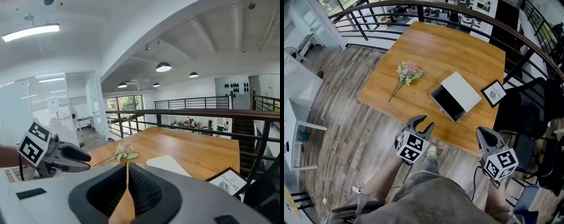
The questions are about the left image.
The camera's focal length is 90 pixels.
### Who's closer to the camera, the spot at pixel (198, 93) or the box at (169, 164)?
The box at (169, 164).

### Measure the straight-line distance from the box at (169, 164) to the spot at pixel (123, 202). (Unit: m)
~0.27 m.

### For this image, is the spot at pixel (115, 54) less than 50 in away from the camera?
No.

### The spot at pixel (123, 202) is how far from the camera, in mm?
~269 mm.

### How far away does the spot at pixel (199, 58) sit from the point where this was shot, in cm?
~457 cm.

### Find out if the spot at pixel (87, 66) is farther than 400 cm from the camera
No.

